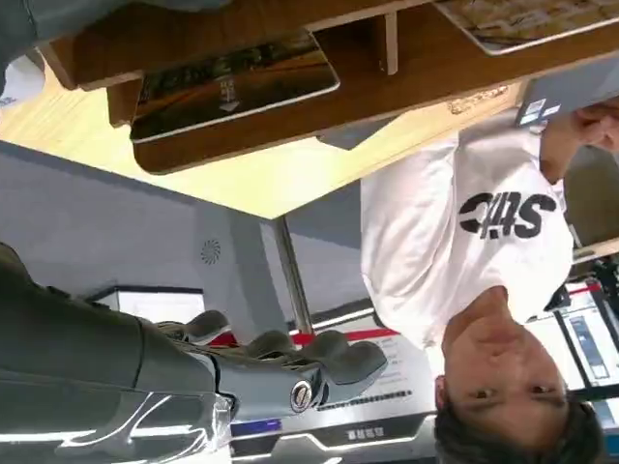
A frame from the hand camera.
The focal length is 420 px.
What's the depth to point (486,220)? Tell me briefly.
Roughly 26.8 in from the viewpoint.
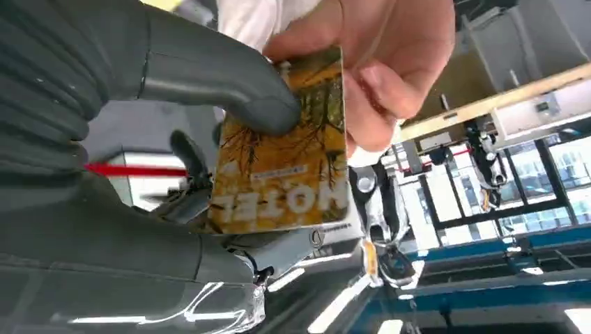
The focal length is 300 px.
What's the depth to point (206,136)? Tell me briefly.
Roughly 54.2 in from the viewpoint.
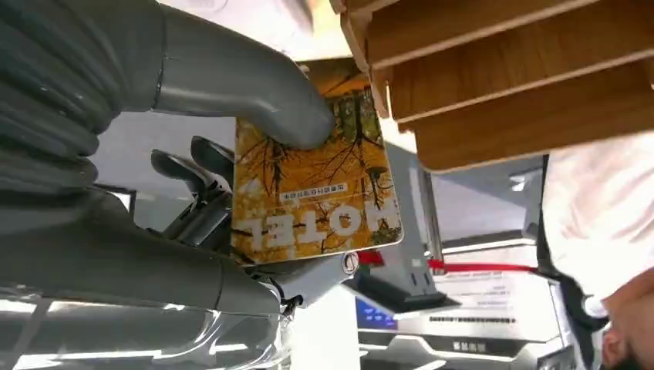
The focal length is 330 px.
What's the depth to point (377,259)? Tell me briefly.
Roughly 54.2 in from the viewpoint.
